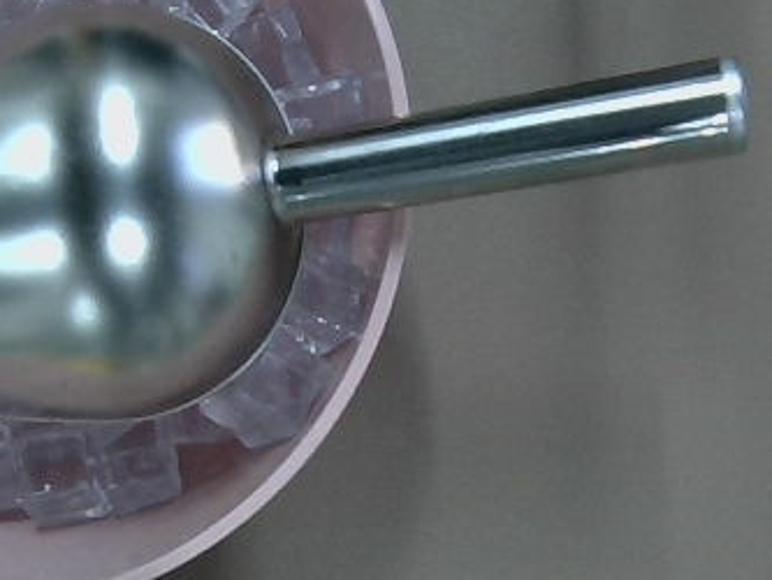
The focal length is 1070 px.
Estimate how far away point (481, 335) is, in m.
0.332
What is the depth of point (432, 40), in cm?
33.3
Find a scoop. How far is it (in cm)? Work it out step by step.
Pixel: (42, 223)
Opposite edges: (207, 33), (207, 390)
Span in pixels = 390 - 33 = 357 px
Physical span ~ 7.8 cm
Depth = focal length * physical span / span in pixels = 1070 * 7.8 / 357 = 23.4 cm
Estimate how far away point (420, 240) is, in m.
0.333
